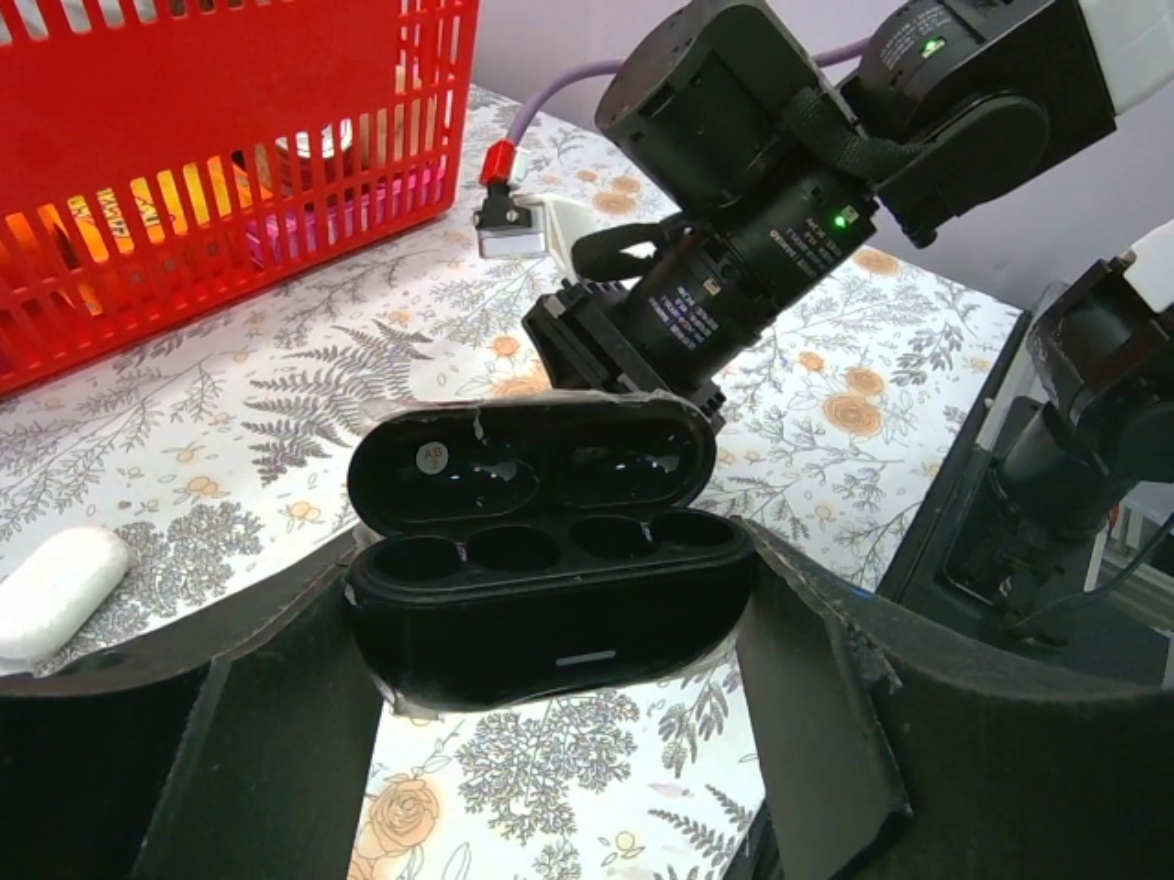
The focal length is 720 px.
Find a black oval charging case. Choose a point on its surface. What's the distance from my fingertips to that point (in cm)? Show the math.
Where the fingertips would meet: pixel (566, 533), depth ≈ 14.9 cm
Black oval charging case: pixel (543, 567), depth ≈ 11.3 cm
Ahead = object depth - fingertip depth = 11.3 - 14.9 = -3.6 cm
Right of the fingertips ≈ -0.3 cm
Down from the fingertips ≈ 0.1 cm
Distance = √(ahead² + right² + down²) = √((-3.6)² + (-0.3)² + 0.1²) = 3.6 cm
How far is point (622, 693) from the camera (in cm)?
33.4
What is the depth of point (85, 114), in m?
0.356
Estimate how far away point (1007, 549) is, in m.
0.411
